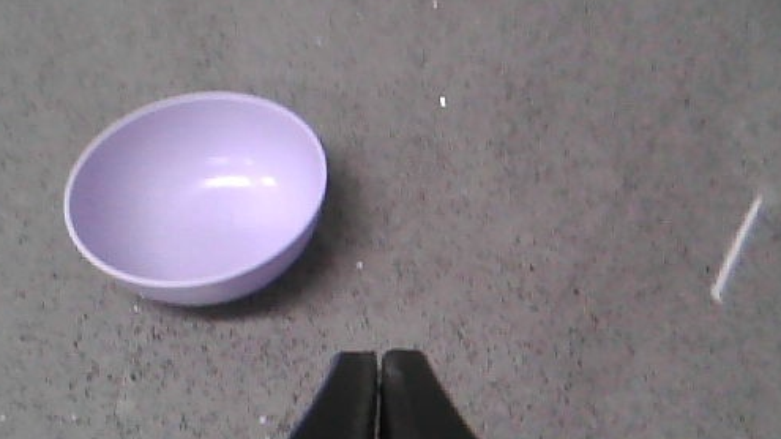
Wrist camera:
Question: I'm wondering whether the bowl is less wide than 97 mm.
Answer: no

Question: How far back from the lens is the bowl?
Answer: The estimated depth of the bowl from the camera is 458 mm.

